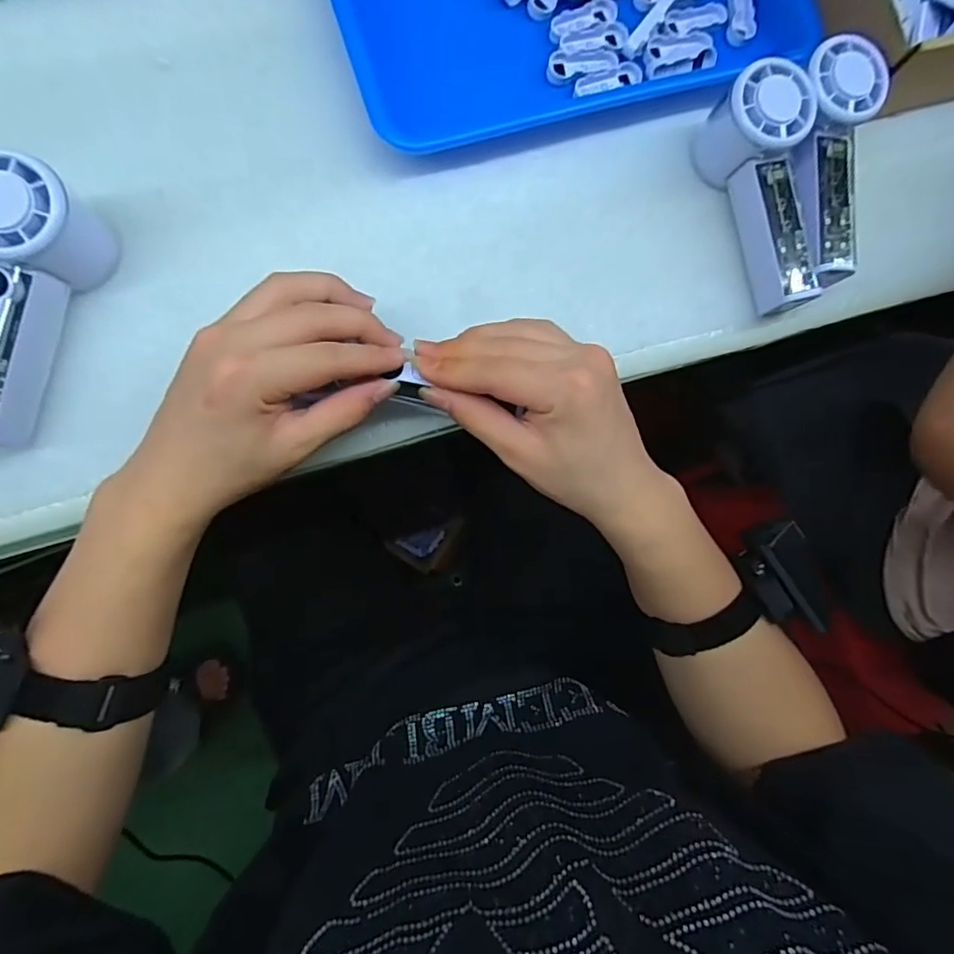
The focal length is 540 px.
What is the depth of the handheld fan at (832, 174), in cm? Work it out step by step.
Endpoints: (866, 37), (820, 285)
True size ≈ 17.8 cm
Size in pixels = √((866 - 820)² + (285 - 37)²) = 252 px
Depth = focal length · true size / size in pixels = 540 · 17.8 / 252 = 38.1 cm
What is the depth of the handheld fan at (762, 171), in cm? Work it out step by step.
Endpoints: (754, 63), (761, 318)
True size ≈ 17.6 cm
Size in pixels = √((761 - 754)² + (318 - 63)²) = 255 px
Depth = focal length · true size / size in pixels = 540 · 17.6 / 255 = 37.3 cm
